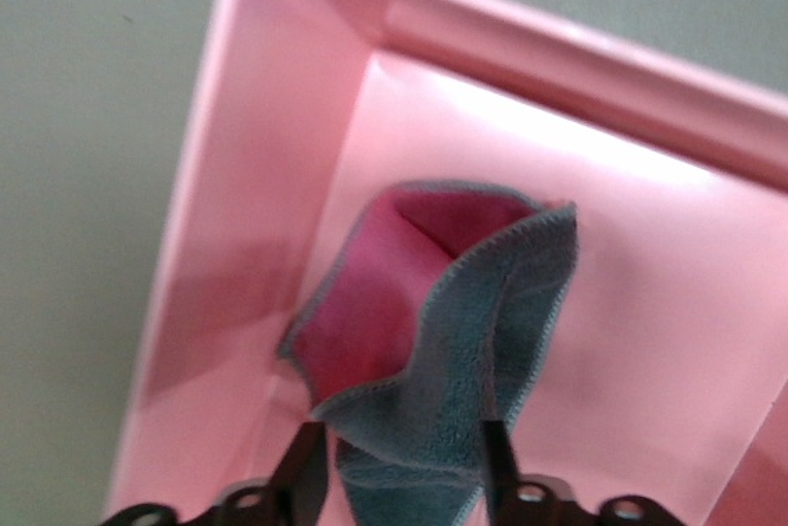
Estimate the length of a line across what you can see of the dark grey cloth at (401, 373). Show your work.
True size: about 16.1 cm
Edges: (346, 493), (490, 185)
Apparent size = sqrt((490 - 346)^2 + (493 - 185)^2) = 340 px
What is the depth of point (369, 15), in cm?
19.1
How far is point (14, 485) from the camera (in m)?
0.329
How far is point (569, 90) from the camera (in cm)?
19.7
